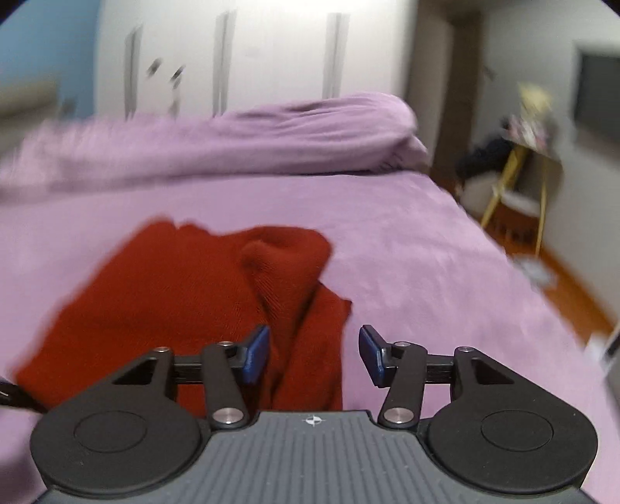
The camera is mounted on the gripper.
Prompt: How far away from the viewer does point (330,90) sit?
Response: Roughly 1.74 meters.

Prompt: What's the depth of point (511,189) in this frame?
Response: Close to 1.67 meters.

Prompt: distance from camera to point (212,398)?
Response: The depth is 0.06 meters.

Prompt: How far apart are point (530,135) and point (474,127) in real space, point to point?
Response: Approximately 1.27 meters.

Prompt: Quick one: depth of point (520,203)?
Response: Point (520,203) sits about 1.49 meters away.

